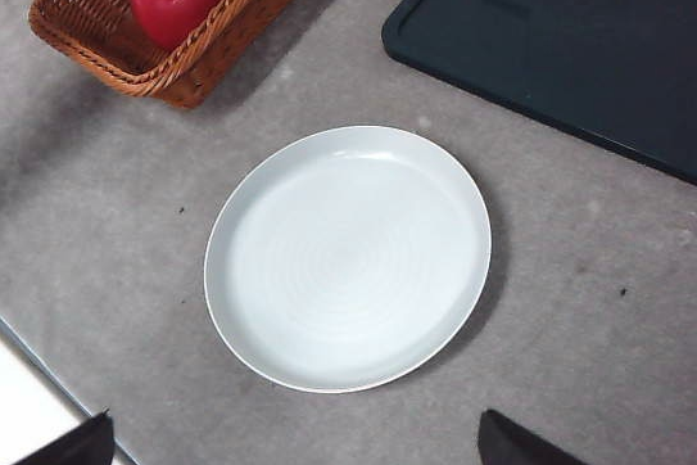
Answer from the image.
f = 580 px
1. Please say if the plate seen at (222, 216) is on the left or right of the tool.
Left, judging by the image.
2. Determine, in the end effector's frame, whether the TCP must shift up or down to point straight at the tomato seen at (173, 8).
It's up.
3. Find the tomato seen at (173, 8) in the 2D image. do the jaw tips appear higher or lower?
In the 2D image, the jaw tips appear lower than the tomato seen at (173, 8).
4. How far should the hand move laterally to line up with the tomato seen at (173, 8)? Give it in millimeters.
Approximately 94 millimeters to the left.
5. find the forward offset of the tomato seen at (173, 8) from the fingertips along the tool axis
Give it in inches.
15.3 inches or so.
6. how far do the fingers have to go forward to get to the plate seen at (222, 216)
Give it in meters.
About 0.293 meters along the axis.
